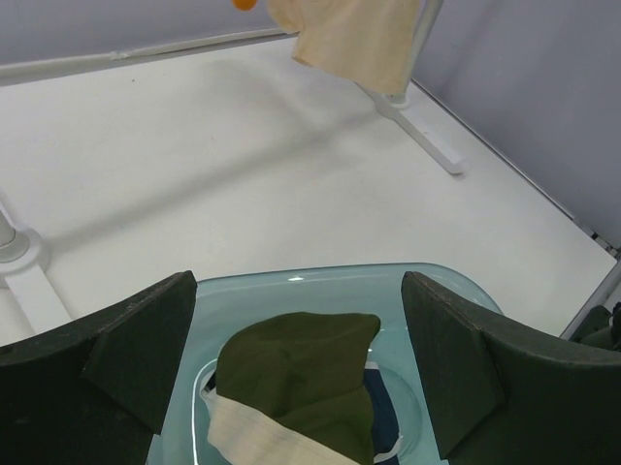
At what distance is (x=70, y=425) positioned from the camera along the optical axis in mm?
74

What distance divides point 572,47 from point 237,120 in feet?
1.81

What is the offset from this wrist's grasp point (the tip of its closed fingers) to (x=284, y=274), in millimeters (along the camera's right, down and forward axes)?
(-21, 19, 217)

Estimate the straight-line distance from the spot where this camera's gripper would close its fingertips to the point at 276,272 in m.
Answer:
0.22

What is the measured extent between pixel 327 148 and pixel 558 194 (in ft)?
1.51

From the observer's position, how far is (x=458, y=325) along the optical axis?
95 millimetres

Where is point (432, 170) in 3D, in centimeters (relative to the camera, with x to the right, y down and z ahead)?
(19.8, -11.3, 63.1)

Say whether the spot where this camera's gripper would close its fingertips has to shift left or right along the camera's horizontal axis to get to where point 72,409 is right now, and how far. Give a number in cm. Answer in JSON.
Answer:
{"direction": "left", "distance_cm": 4.2}

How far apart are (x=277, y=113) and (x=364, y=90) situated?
195mm

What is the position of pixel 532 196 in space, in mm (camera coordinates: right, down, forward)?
(385, -73, 662)

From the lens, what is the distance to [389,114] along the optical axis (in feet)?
2.23

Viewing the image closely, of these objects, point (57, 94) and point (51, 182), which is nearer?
point (51, 182)

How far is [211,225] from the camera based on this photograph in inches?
18.17

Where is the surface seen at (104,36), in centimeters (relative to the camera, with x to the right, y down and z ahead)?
(-32.5, -31.4, 58.4)

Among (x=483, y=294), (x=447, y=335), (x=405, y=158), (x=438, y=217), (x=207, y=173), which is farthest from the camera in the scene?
(x=405, y=158)

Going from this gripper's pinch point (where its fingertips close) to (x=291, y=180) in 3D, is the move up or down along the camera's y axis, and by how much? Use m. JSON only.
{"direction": "up", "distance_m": 0.097}

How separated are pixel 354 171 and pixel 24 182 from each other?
42.3cm

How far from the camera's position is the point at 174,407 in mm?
321

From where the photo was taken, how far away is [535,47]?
0.65 meters

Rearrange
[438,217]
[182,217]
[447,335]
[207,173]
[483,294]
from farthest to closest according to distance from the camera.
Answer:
[438,217]
[207,173]
[182,217]
[483,294]
[447,335]

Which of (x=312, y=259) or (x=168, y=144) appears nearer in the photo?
(x=312, y=259)

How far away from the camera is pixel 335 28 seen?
18.76 inches

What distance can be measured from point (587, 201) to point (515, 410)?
2.527ft

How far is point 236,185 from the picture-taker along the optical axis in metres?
0.51

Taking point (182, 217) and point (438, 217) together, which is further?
point (438, 217)

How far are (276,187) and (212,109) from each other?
6.81 inches

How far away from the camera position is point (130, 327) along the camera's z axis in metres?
0.10
